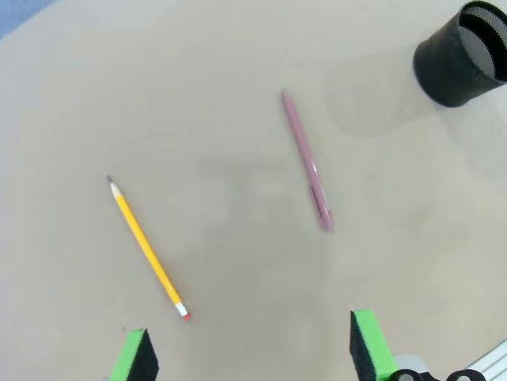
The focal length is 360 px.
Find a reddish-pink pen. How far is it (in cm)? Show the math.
Location: (293, 117)
Edges: (286, 91), (329, 229)
Size in pixels = √((329 − 286)² + (229 − 91)²) = 145 px
Physical size ≈ 14.1 cm
Distance = focal length × physical size ÷ size in pixels = 360 × 14.1 ÷ 145 = 35.0 cm
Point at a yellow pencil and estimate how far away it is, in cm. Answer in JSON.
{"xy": [122, 203], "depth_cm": 33.9}
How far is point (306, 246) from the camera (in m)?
0.346
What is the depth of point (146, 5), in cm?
33.2
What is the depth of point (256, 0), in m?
0.331
